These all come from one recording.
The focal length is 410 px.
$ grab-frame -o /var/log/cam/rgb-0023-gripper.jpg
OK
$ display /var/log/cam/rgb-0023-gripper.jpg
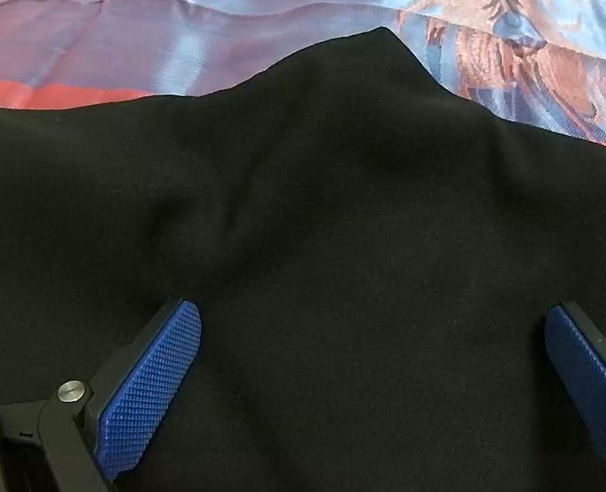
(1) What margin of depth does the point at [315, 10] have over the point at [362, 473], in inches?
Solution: 3.6 inches.
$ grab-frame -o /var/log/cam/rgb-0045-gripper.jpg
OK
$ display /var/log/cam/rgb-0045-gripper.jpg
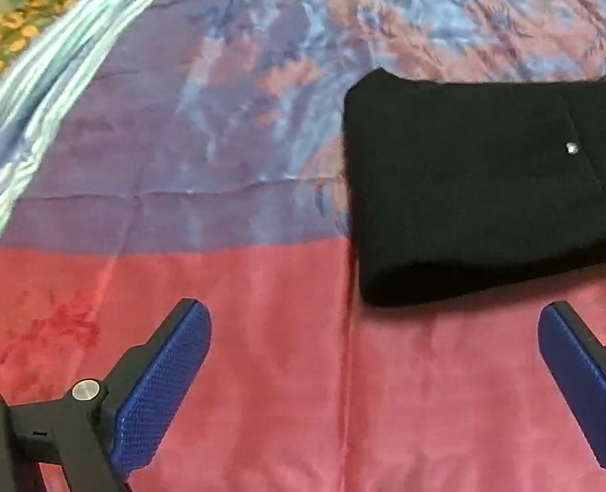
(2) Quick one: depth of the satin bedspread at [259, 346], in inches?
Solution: 11.1 inches.
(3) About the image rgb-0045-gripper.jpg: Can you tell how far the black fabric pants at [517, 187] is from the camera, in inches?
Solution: 10.5 inches.
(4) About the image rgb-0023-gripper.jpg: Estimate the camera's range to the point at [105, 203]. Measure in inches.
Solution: 4.1 inches.
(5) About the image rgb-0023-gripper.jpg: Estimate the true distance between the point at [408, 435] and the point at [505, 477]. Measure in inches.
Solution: 1.0 inches.
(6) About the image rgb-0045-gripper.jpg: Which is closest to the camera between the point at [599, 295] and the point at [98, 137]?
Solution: The point at [599, 295].
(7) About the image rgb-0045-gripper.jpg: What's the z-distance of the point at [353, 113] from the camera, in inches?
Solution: 14.8 inches.
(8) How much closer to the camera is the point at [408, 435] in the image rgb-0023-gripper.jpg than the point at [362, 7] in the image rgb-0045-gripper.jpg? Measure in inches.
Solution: 17.9 inches.
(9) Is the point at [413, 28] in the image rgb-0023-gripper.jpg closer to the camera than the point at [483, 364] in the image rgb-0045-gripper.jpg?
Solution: Yes.
